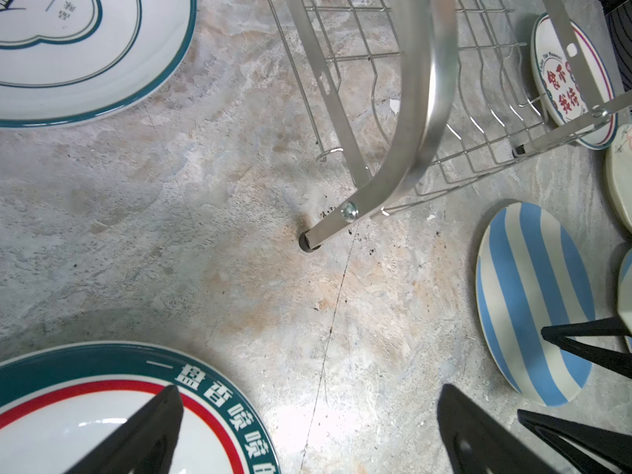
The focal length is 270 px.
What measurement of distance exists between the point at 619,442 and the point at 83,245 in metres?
0.35

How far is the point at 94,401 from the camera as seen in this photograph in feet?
0.45

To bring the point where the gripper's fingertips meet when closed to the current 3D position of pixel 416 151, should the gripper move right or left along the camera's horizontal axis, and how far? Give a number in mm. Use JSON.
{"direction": "right", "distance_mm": 35}

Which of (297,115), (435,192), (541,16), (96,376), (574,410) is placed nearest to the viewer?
(96,376)

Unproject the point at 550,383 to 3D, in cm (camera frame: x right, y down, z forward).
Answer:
(25.0, 14.7, 28.6)

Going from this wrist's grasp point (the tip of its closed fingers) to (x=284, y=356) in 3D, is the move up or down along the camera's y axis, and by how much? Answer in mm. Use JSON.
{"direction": "down", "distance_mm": 27}

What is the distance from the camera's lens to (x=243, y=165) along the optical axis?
0.659 feet

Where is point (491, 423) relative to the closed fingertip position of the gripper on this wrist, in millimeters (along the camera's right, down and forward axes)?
(51, -5, -19)

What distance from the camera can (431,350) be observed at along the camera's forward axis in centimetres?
23.8

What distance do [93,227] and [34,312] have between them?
0.165 feet

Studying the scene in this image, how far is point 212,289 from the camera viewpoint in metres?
0.18

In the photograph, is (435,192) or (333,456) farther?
(435,192)

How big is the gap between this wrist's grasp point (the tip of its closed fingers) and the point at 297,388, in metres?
0.11

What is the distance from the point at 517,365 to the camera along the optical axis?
27.5 cm

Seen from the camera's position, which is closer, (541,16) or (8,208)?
(8,208)

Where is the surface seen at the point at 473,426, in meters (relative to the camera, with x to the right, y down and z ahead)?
(0.044, 0.050, 0.075)

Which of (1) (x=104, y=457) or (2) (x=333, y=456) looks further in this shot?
(2) (x=333, y=456)

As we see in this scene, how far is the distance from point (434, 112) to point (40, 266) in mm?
205

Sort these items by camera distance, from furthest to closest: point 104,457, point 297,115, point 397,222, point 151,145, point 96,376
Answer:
point 397,222 → point 297,115 → point 151,145 → point 96,376 → point 104,457

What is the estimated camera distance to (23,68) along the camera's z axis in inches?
6.04

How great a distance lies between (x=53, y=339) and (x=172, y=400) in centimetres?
11.2

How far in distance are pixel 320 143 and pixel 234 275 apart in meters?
0.13

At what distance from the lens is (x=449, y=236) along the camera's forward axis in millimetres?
273

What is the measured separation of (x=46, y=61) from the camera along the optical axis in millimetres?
159

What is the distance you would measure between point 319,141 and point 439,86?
159mm

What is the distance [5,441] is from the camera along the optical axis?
0.415 feet

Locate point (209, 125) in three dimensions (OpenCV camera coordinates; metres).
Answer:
(-0.078, -0.077, 0.196)
